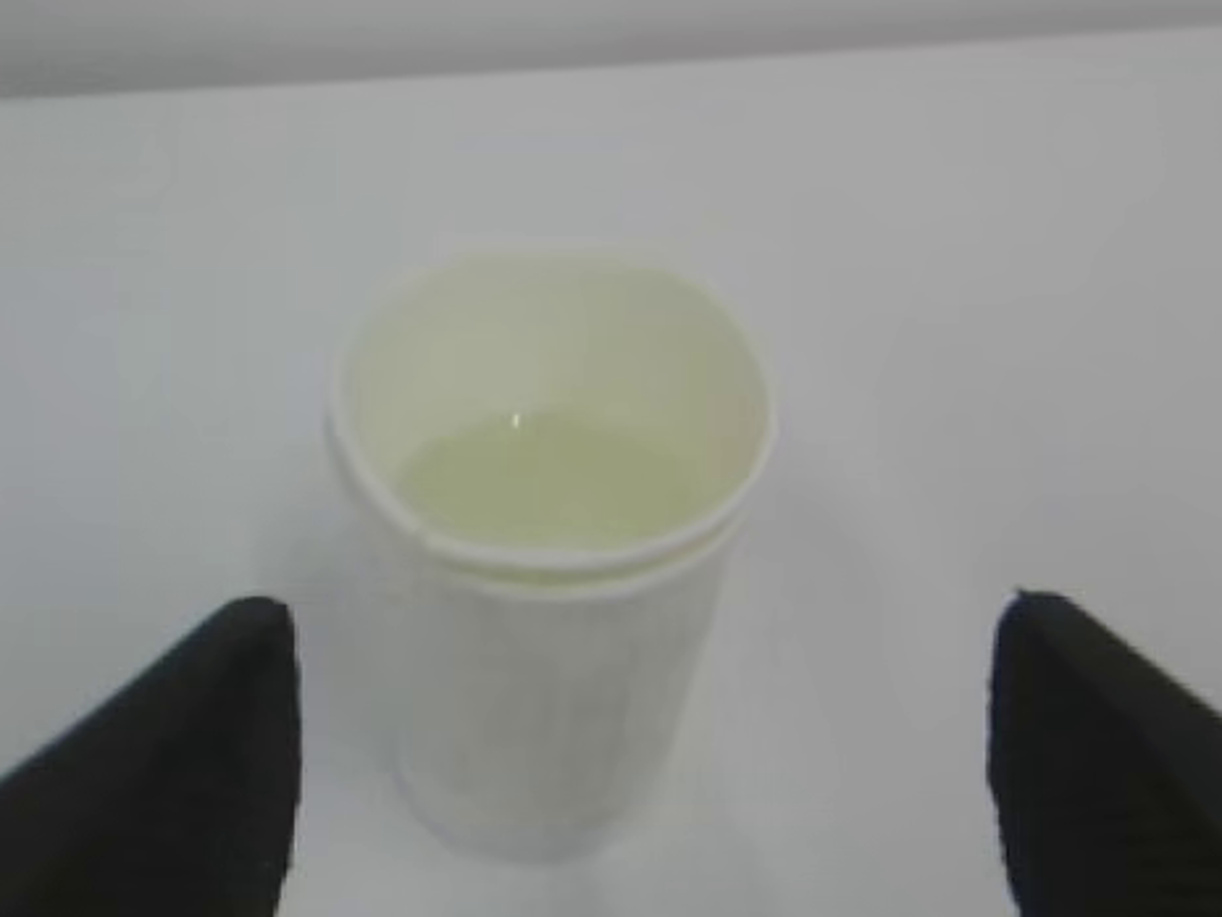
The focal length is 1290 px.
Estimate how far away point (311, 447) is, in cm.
31.5
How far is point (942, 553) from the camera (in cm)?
30.5
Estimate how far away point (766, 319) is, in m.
0.372
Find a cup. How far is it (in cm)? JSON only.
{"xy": [555, 419], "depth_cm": 24.0}
